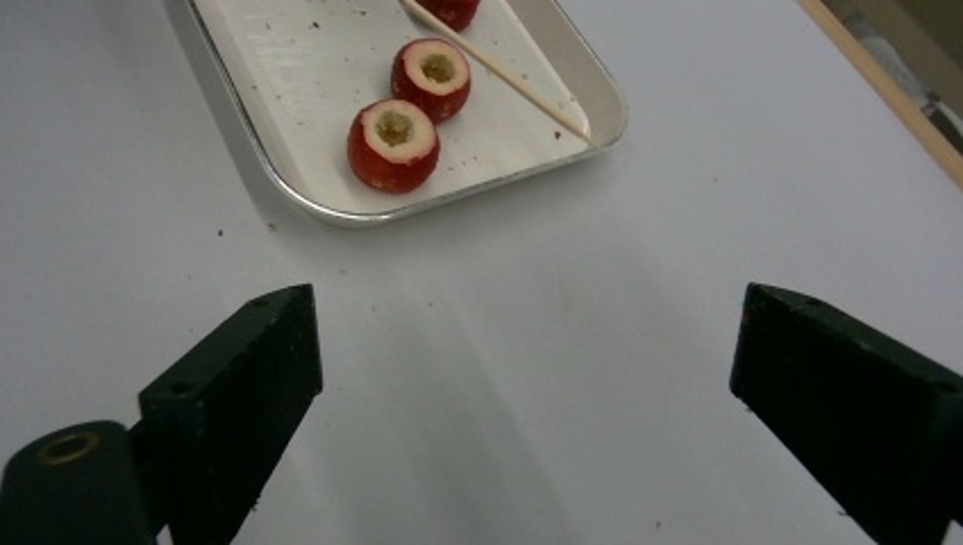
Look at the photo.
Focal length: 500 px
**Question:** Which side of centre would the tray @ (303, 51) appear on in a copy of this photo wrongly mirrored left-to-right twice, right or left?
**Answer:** Left

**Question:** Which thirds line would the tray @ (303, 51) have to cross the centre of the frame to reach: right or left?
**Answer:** Right

